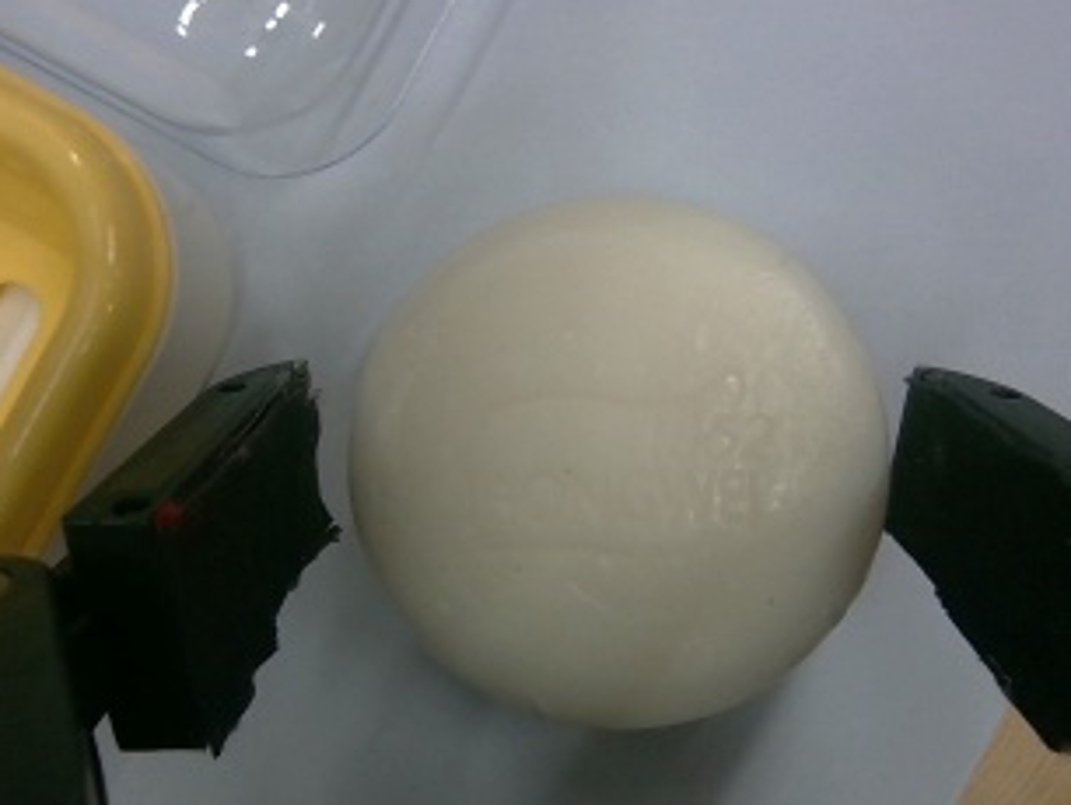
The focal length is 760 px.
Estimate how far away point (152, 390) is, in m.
0.095
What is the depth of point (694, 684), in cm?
8.5
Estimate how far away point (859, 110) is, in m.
0.120
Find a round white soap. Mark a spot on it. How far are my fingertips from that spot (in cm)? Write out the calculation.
Where the fingertips would meet: at (600, 436), depth ≈ 11.4 cm
Round white soap: at (621, 456), depth ≈ 8.5 cm
Ahead = object depth - fingertip depth = 8.5 - 11.4 = -2.9 cm
Right of the fingertips ≈ 0.0 cm
Down from the fingertips ≈ 0.0 cm
Total distance = √(ahead² + right² + down²) = √((-2.9)² + 0.0² + 0.0²) = 2.9 cm
